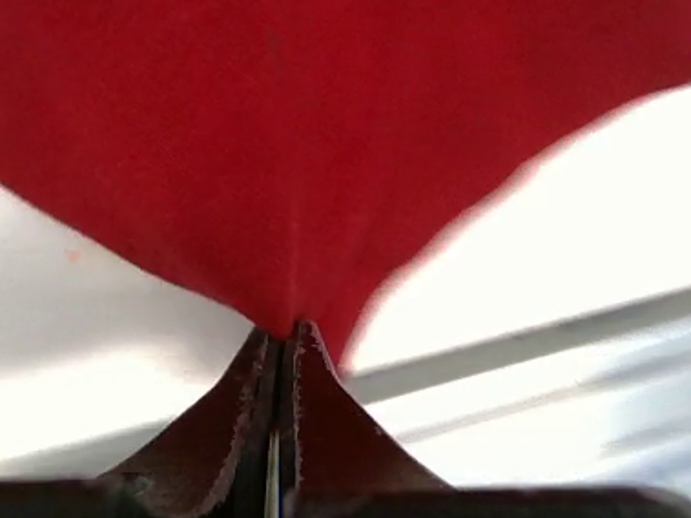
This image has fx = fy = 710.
Let me know the depth of point column 354, row 480. In mm, please.
75mm
please estimate depth for the red cloth at column 243, row 10
In mm, please.
145mm
Find the distance between point column 214, row 438 and the camera. In mm, please.
88mm
Find out if point column 648, row 13 is farther than 280mm from the camera
No
Guess how far point column 119, row 177 is from the lens. In mm, please.
153mm
How far back from the lens is point column 185, row 256 (mm)?
165mm
camera to point column 657, row 70 distance pls
In mm, please.
180mm
Tell me how far it is between the red cloth at column 243, row 10 and point column 214, row 438. In mm, please.
94mm
